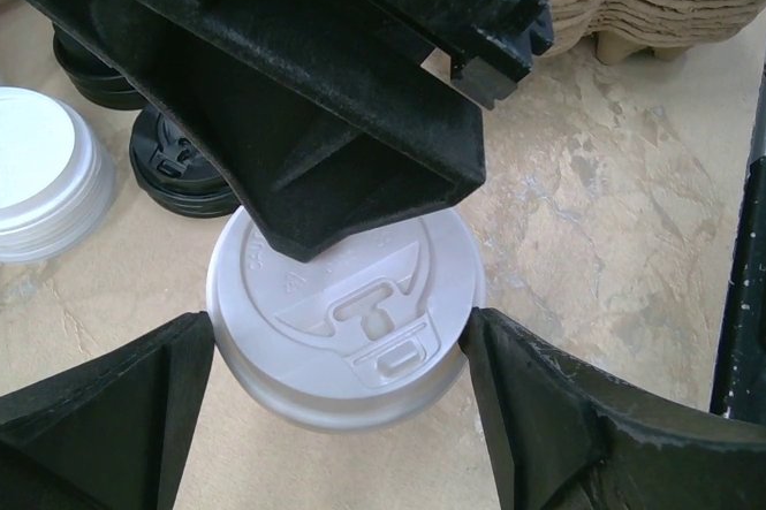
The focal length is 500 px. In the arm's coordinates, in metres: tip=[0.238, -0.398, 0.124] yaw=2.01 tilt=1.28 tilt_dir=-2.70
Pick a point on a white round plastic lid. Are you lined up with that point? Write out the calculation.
White round plastic lid: pixel (336, 328)
Where the gripper would land if it went straight down: (340, 322)
Gap right in the image ≈ -0.001 m
Gap up in the image ≈ -0.004 m
Image right, in the arm's axes = (cos(yaw), sin(yaw)) = (cos(2.01), sin(2.01)) = (-0.425, 0.905)
Image up, in the arm's axes = (-sin(yaw), cos(yaw)) = (-0.905, -0.425)
Move = gap right × image right + gap up × image up = -0.001 × (-0.425, 0.905) + (-0.004) × (-0.905, -0.425) = (0.004, 0.001) m
New position = tip + move = (0.238, -0.398) + (0.004, 0.001) = (0.242, -0.397) m
Length of the move = √(0.004² + 0.001²) = 0.004 m
Lined up (within 0.02 m)? 0.004 < 0.02, so yes
